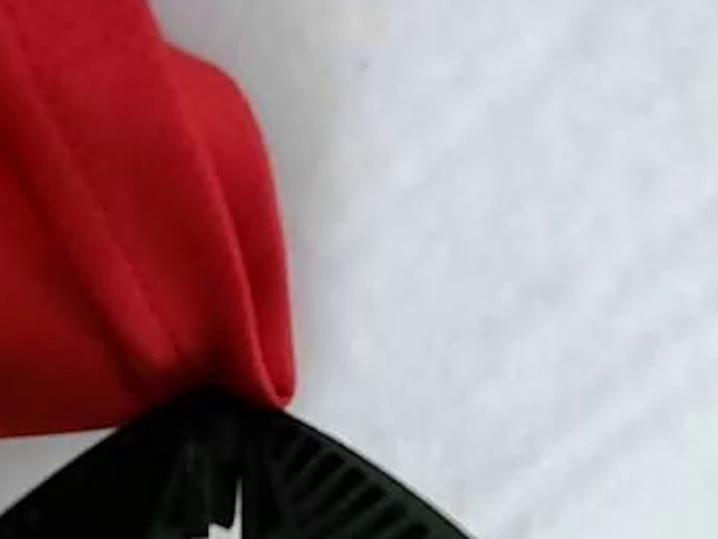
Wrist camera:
Prompt: What's the range from the camera to pixel column 634, row 297, in cm? Number only.
Response: 18.5

Prompt: Tell which is farther away: pixel column 66, row 222 or pixel column 451, row 236.
Response: pixel column 451, row 236

Prompt: Check if pixel column 152, row 302 is closer to camera than pixel column 611, row 76.
Response: Yes

Prompt: Say whether pixel column 645, row 196 is located less than 22cm from the camera that shot this.
Response: Yes

